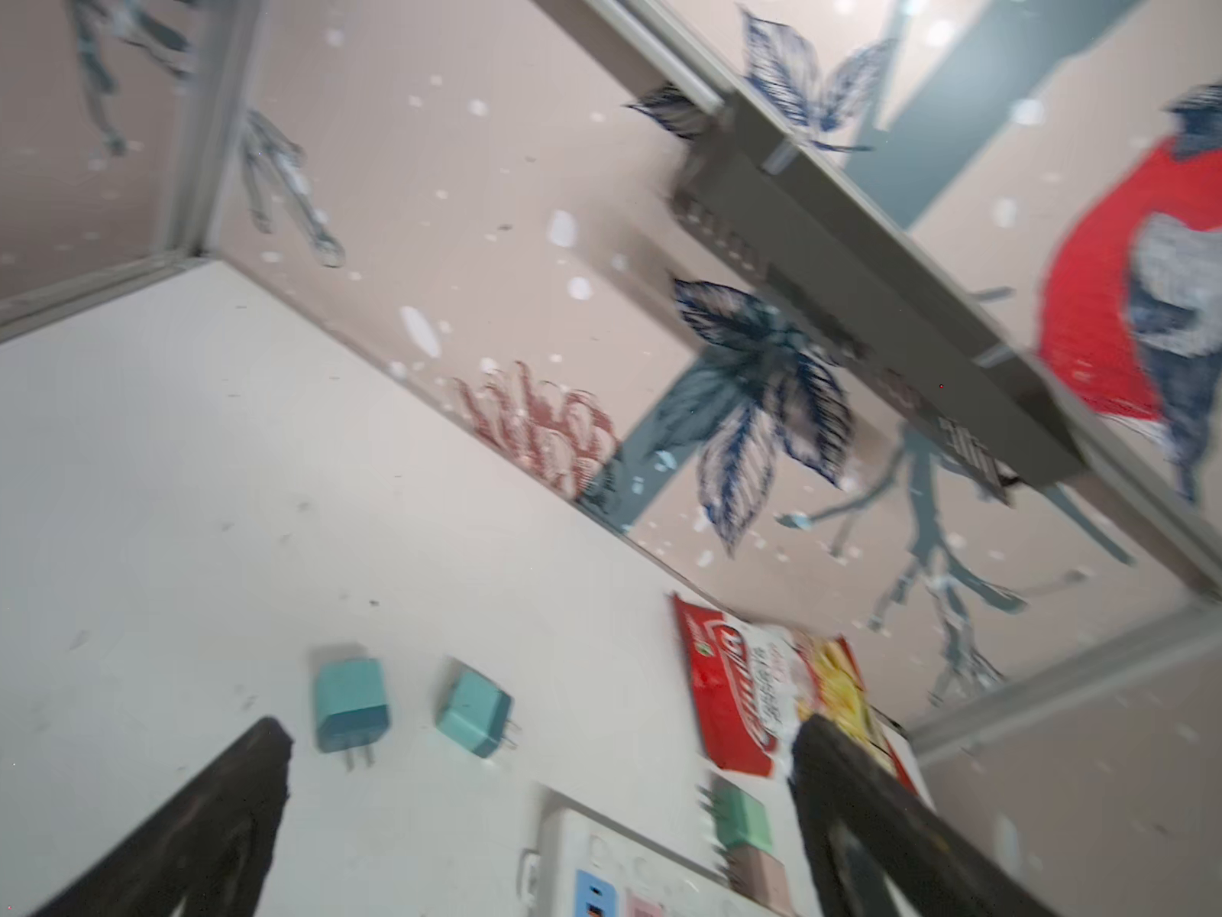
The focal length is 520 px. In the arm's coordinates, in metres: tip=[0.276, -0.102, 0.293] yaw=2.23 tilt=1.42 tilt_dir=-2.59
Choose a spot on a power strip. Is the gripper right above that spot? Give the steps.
Power strip: pixel (599, 841)
Going straight down, the gripper lands: below the image
Error right in the image ~ 0.226 m
Error up in the image ~ 0.086 m
Image right, in the arm's axes = (cos(yaw), sin(yaw)) = (cos(2.23), sin(2.23)) = (-0.612, 0.790)
Image up, in the arm's axes = (-sin(yaw), cos(yaw)) = (-0.790, -0.612)
Move = error right * image right + error up * image up = 0.226 * (-0.612, 0.790) + 0.086 * (-0.790, -0.612) = (-0.206, 0.126) m
Goal = tip + move = (0.276, -0.102) + (-0.206, 0.126) = (0.070, 0.024) m
Distance to move = sqrt((-0.206)**2 + 0.126**2) = 0.241 m
Lined up (within 0.02 m)? 0.241 >= 0.02, so no
